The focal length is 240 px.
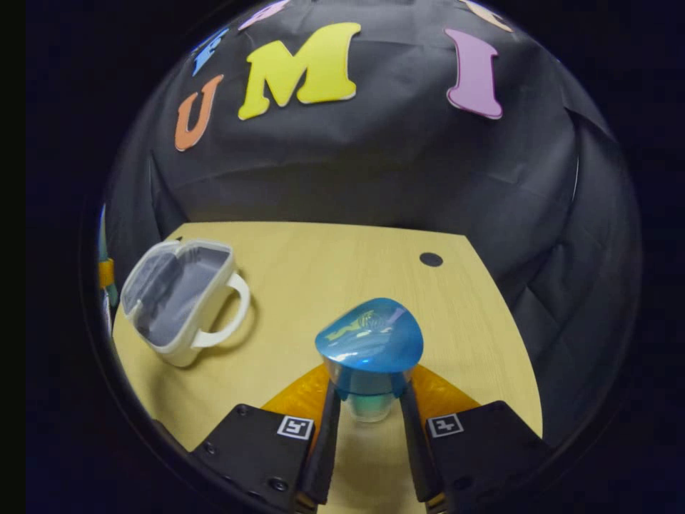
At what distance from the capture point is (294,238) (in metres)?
0.58

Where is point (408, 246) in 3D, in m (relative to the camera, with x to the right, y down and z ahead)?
(0.160, -0.031, 0.557)

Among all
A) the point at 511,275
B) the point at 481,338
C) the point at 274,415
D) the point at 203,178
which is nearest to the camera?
the point at 274,415

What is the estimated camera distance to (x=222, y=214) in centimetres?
68.7

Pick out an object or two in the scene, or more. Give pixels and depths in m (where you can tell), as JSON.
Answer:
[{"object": "glossy blue cap", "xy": [369, 336], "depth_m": 0.082}, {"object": "table", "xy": [311, 265], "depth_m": 0.483}, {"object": "open suitcase", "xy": [176, 293]}]

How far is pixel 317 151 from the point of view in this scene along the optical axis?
1.834 ft

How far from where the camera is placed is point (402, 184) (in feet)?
1.94

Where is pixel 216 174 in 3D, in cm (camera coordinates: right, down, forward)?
(-38.7, -29.3, 60.3)

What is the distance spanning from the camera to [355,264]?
48.8 centimetres

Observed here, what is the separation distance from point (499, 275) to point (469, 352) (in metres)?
0.61

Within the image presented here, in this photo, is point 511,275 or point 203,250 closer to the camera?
point 203,250

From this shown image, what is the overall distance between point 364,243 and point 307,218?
23.4cm

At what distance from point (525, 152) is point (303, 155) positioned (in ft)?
2.05

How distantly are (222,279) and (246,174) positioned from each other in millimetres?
427

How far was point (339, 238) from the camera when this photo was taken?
581mm

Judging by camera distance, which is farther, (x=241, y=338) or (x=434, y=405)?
(x=241, y=338)

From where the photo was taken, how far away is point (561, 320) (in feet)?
1.82

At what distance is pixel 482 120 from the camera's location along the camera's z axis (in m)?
0.42
